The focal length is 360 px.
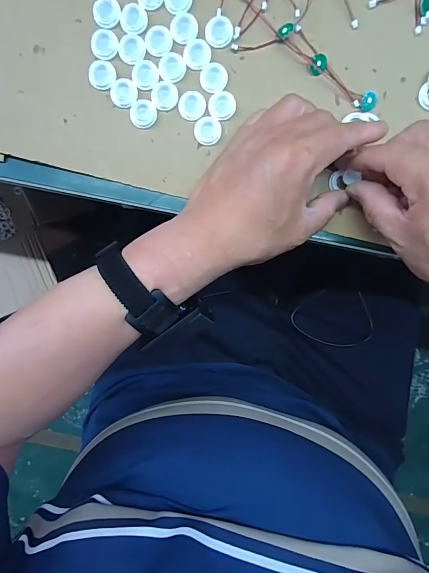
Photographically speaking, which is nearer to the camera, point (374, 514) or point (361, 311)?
point (374, 514)

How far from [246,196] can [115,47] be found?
0.180 metres

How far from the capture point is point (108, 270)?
26.7cm

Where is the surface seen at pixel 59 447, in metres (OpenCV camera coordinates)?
(-0.216, 0.226, 0.469)

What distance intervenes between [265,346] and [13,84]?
38.6cm

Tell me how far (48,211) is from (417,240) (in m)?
0.732

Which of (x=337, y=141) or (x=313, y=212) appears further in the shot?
(x=313, y=212)

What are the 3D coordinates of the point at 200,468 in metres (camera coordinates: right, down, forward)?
(-0.013, 0.155, 0.294)

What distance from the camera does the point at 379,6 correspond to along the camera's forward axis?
316mm

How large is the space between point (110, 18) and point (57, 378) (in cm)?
29.7

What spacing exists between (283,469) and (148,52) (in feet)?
1.223

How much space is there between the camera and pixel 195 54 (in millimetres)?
313

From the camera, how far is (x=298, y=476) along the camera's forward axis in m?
0.299

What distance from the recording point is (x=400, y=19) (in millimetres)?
318

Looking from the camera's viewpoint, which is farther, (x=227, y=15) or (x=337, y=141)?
(x=227, y=15)

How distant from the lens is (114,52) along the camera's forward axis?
0.311 metres

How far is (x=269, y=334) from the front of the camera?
0.481m

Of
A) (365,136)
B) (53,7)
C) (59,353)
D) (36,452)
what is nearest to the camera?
(59,353)

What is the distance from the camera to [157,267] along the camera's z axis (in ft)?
0.852

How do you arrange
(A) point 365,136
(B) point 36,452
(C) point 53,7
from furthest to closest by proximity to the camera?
1. (B) point 36,452
2. (C) point 53,7
3. (A) point 365,136

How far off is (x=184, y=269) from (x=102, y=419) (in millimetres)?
278

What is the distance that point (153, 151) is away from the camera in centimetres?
31.9

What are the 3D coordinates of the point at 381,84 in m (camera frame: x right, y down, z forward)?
(0.138, -0.167, 0.321)
